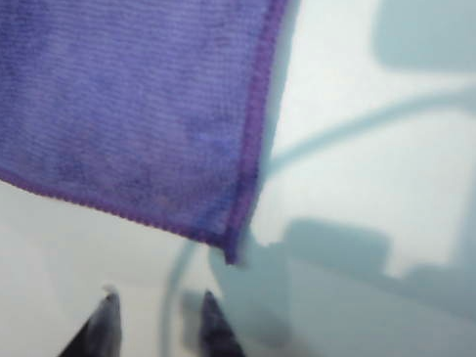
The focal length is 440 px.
the purple hem at column 260, row 81 offset left or right of the fingertips = right by 23 millimetres
lateral correction for the cloth at column 82, row 34 = left
axial distance tip to the cloth at column 82, row 34 = 82 millimetres
the purple hem at column 260, row 81 forward separation from the fingertips along the approach axis = 47 millimetres
